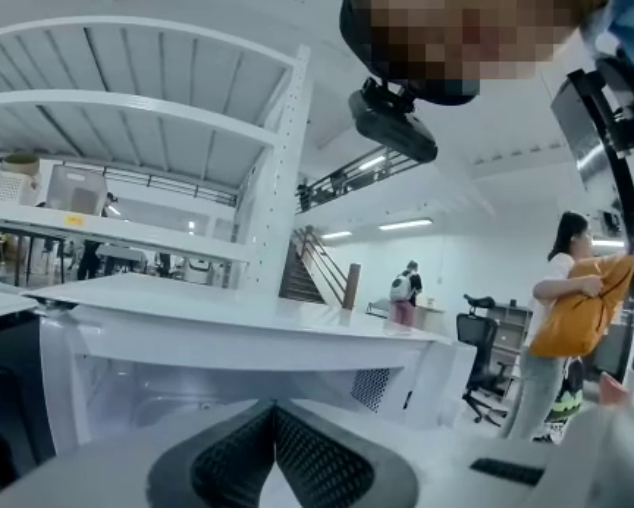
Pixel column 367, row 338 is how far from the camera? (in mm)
About 176 millimetres from the camera.
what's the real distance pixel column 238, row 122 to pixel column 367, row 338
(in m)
0.781 metres
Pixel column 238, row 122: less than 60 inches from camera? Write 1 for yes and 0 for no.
1
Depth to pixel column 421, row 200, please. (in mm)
Estimated at 3917 millimetres.
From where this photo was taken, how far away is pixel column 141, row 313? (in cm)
Approximately 8.8 centimetres.
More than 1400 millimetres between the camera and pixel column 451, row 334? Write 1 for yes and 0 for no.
1
